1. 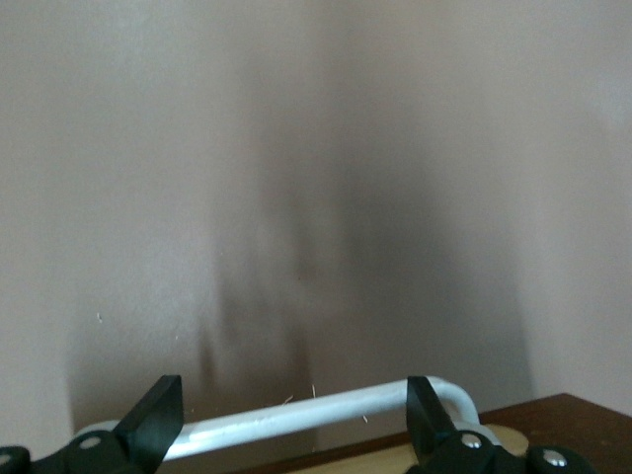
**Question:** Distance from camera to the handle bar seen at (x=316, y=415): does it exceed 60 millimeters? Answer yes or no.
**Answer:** Yes

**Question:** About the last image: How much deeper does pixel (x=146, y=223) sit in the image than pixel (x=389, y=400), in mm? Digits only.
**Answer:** 121

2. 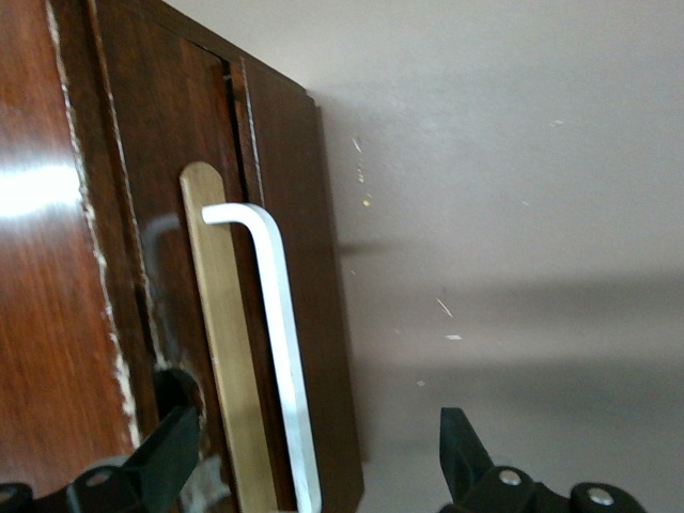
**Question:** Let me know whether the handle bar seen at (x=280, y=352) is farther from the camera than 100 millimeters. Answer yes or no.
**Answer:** Yes

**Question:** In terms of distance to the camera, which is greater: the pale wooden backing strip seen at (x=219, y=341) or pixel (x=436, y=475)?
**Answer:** pixel (x=436, y=475)

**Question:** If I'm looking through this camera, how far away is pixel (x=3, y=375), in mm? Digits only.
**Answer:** 164

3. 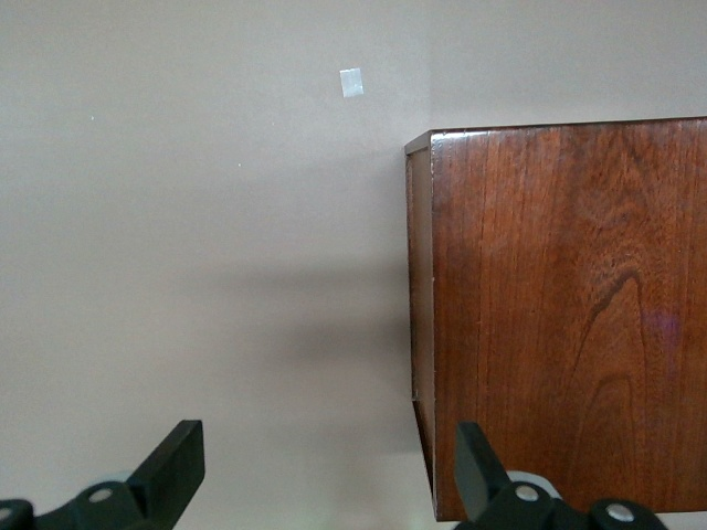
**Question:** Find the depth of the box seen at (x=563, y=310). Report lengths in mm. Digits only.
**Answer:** 342

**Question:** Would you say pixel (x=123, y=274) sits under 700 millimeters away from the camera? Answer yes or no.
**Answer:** Yes

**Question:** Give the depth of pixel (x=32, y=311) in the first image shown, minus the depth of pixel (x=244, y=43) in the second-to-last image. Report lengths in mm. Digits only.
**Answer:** -65

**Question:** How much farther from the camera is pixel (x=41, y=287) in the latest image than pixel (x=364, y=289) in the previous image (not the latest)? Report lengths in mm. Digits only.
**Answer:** 224

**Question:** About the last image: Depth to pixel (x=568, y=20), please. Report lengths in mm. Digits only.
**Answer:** 483

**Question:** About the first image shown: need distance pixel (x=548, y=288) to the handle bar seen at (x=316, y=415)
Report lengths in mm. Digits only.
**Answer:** 272

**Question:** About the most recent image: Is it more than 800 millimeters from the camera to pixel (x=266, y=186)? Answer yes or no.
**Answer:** No

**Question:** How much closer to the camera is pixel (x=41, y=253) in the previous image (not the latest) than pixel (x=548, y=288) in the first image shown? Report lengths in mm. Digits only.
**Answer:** 189

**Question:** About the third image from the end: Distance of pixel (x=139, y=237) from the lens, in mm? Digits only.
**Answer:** 283

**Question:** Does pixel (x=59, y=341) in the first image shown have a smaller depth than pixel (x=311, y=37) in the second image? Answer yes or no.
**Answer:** Yes

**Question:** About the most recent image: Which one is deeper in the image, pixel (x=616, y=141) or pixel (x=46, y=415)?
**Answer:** pixel (x=46, y=415)

